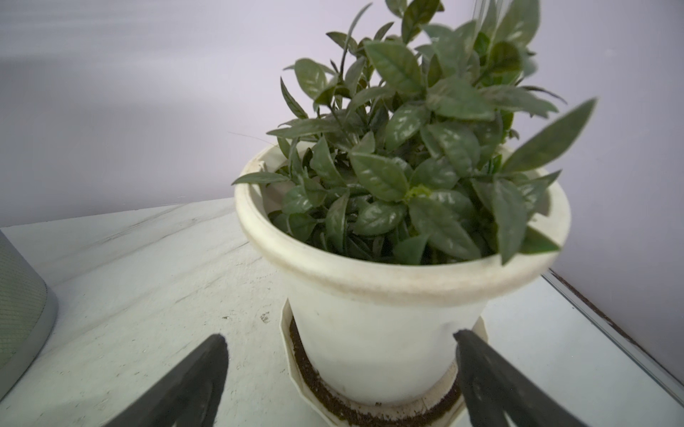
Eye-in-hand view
nearer item, the spot at pixel (87, 29) vs the spot at pixel (362, 131) - the spot at pixel (362, 131)
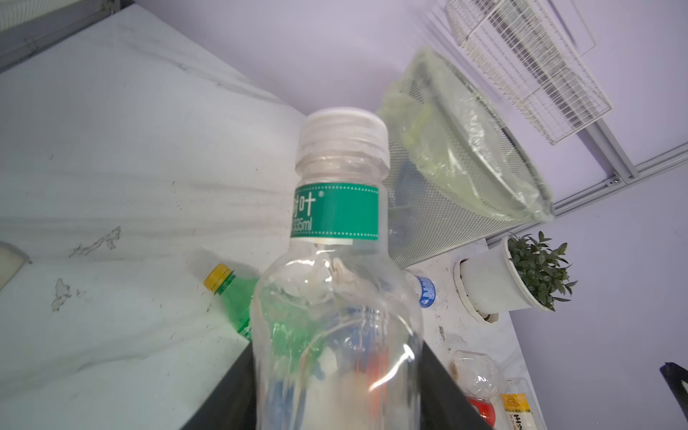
nearer item, the spot at pixel (64, 95) vs the spot at pixel (328, 23) - the spot at pixel (64, 95)
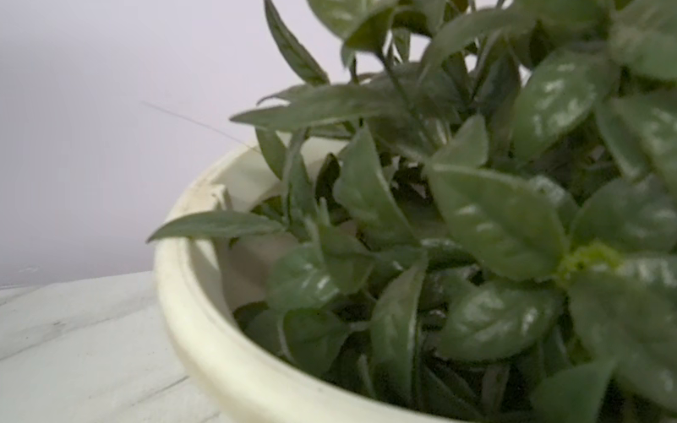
nearer item, the spot at pixel (94, 159) vs the spot at pixel (622, 279) - the spot at pixel (622, 279)
